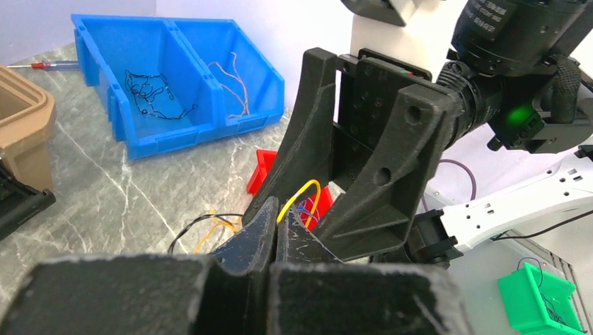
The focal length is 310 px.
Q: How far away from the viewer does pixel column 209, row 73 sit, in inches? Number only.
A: 20.7
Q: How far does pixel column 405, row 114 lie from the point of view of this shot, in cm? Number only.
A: 14.0
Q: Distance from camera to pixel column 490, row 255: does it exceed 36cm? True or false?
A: True.
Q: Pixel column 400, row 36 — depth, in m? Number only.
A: 0.155
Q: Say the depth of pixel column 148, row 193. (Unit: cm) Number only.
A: 47.0
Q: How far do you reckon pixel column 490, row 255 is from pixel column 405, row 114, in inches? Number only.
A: 29.2
